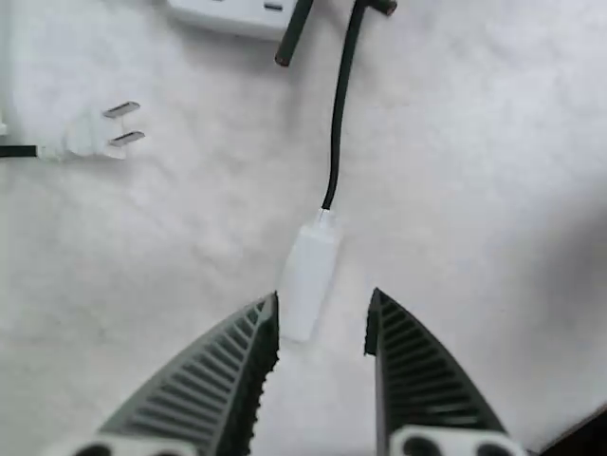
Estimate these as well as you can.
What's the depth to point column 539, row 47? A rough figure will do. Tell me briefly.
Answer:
Looks like 158 mm.
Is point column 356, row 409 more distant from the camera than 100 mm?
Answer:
Yes.
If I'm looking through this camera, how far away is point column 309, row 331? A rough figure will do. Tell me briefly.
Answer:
Roughly 203 mm.
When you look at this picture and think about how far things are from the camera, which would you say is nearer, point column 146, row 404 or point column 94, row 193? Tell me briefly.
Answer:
Point column 146, row 404 is nearer.
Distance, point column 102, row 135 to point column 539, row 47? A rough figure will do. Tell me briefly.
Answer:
I get 167 mm.
